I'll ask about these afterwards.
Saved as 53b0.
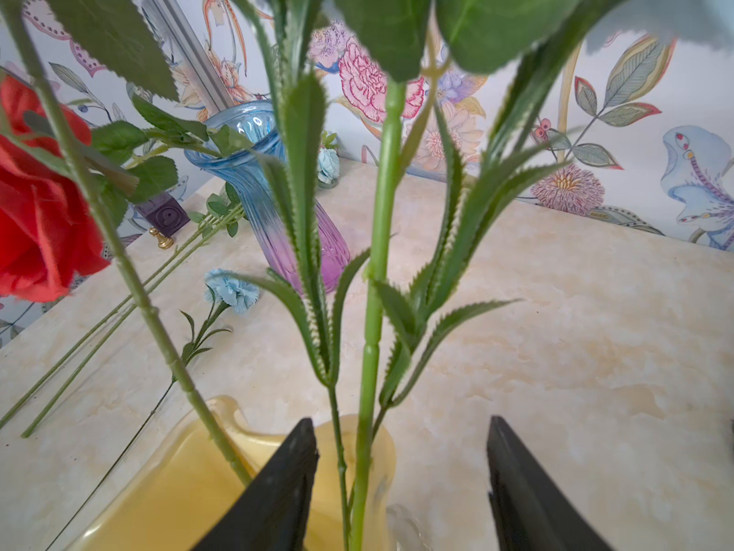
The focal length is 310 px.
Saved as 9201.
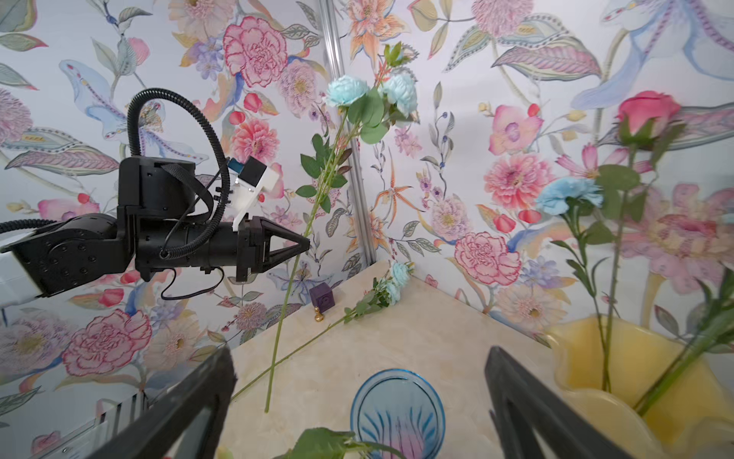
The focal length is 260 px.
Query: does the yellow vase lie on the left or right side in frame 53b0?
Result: left
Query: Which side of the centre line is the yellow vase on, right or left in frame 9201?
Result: right
